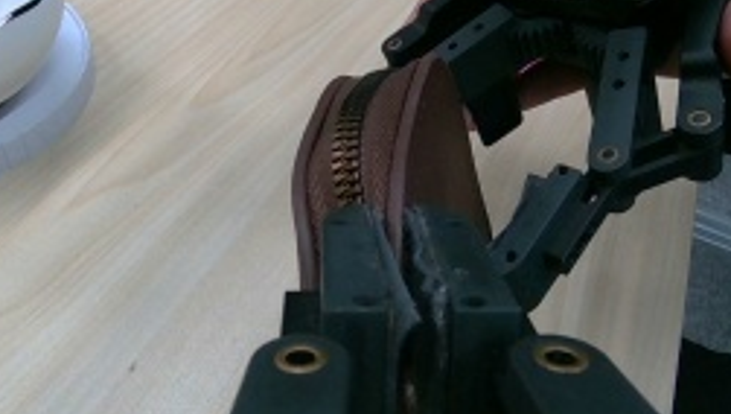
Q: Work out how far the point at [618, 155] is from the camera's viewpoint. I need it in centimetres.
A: About 16.6 cm from the camera.
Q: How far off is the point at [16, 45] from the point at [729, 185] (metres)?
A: Around 1.384 m.
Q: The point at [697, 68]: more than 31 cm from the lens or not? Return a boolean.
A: False
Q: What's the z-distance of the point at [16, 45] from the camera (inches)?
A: About 9.6 in from the camera.
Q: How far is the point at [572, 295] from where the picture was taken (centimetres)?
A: It's 28.5 cm away.
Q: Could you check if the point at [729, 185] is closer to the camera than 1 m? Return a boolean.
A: False
